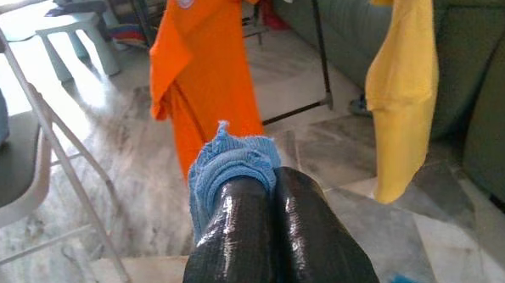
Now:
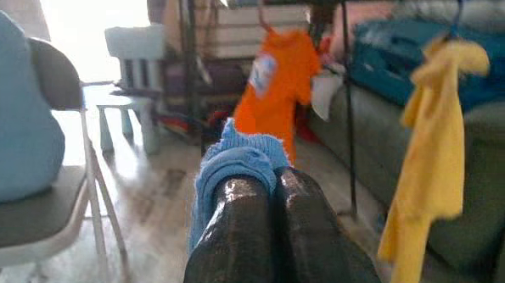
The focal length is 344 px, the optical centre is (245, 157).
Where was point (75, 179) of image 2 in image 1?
[29, 128]
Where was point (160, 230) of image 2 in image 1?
[141, 154]
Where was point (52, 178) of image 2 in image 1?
[4, 134]
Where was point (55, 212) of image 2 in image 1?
[18, 169]
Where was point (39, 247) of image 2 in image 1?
[12, 209]
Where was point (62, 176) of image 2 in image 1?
[14, 128]
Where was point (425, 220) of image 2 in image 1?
[392, 109]
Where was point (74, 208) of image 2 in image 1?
[36, 160]
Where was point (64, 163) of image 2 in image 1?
[11, 113]
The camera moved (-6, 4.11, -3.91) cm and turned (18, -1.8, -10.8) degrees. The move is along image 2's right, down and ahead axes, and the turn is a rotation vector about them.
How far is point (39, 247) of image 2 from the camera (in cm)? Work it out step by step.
In image 1: (12, 209)
Lens distortion: small
With the camera's turn undone = (12, 209) rotated by (-18, 1.8, 10.8) degrees = (-7, 277)
Disparity in x = -7 - 39 = -46 px
Pixels from centre = -7 - 245 = -252 px
Depth = (focal length * move right - pixels from centre * move ahead) / disparity = (344 * (-6) - (-252) * (-3.91)) / (-46) = (-2064 - 985.32) / (-46) = -3049.32 / (-46) = 66.3 cm
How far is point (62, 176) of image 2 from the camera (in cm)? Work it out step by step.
In image 1: (14, 128)
Lens distortion: small
With the camera's turn undone = (14, 128) rotated by (-18, 1.8, 10.8) degrees = (28, 195)
Disparity in x = 28 - 62 = -34 px
Pixels from centre = 28 - 245 = -217 px
Depth = (focal length * move right - pixels from centre * move ahead) / disparity = (344 * (-6) - (-217) * (-3.91)) / (-34) = (-2064 - 848.47) / (-34) = -2912.47 / (-34) = 85.7 cm
